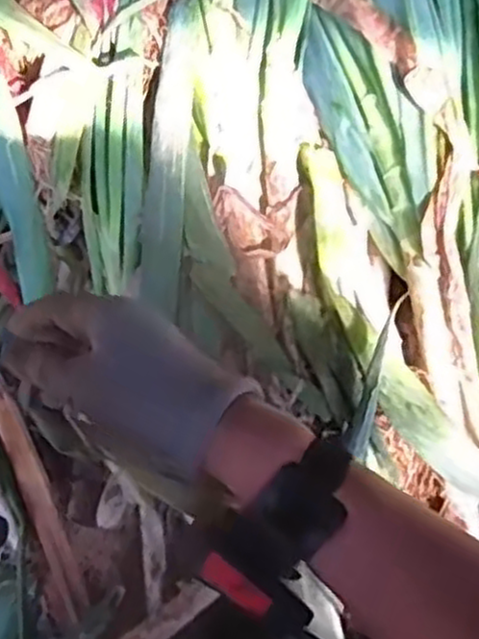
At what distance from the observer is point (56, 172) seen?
1.844ft

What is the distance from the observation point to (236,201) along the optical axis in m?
0.628

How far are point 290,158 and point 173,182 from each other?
0.107 m

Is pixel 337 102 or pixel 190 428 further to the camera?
pixel 337 102

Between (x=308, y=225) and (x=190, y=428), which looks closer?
(x=190, y=428)

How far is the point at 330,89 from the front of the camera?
0.645 metres

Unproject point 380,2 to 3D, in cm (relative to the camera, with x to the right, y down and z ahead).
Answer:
(12.1, -27.3, 62.7)

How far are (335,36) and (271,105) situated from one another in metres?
0.084

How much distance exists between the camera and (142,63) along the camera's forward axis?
59.4cm

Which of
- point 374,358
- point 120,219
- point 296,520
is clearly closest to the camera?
point 296,520

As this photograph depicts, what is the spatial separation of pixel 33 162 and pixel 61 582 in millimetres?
359

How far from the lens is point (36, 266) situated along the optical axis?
1.958 feet

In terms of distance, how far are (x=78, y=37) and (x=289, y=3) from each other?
191mm

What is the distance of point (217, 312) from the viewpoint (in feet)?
1.976

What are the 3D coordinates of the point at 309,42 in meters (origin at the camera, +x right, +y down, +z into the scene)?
(0.063, -0.248, 0.651)

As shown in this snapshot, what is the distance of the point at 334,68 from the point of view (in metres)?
0.645

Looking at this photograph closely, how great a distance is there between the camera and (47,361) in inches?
16.09

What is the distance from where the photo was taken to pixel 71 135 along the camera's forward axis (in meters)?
0.563

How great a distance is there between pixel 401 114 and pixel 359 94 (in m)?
0.054

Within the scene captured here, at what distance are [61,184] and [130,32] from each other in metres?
0.144

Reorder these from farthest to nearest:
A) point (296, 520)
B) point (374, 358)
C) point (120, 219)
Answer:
point (120, 219) > point (374, 358) > point (296, 520)

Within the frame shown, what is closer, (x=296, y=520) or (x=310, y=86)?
(x=296, y=520)

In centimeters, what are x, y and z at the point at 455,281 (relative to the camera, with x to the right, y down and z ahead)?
(16.9, -3.2, 60.6)
